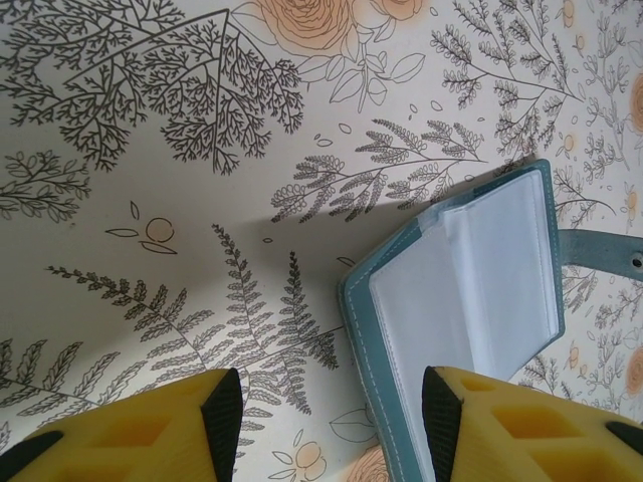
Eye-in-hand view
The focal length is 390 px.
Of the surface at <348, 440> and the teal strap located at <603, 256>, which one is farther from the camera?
the teal strap located at <603, 256>

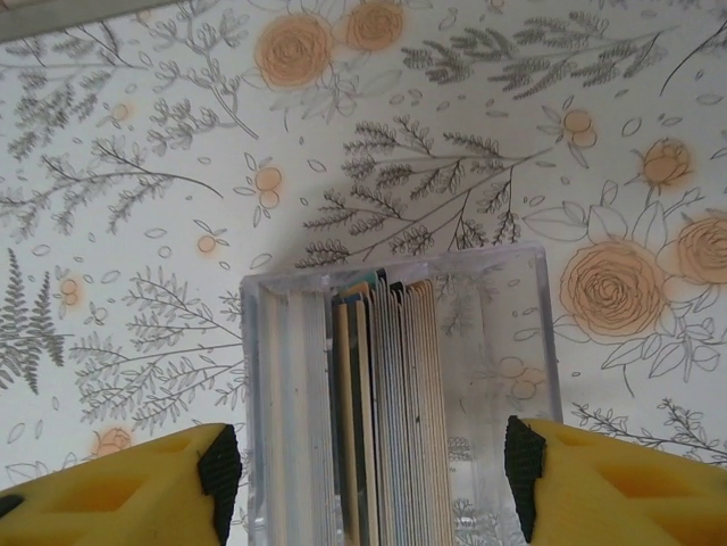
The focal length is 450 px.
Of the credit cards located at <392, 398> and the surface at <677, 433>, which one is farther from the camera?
the surface at <677, 433>

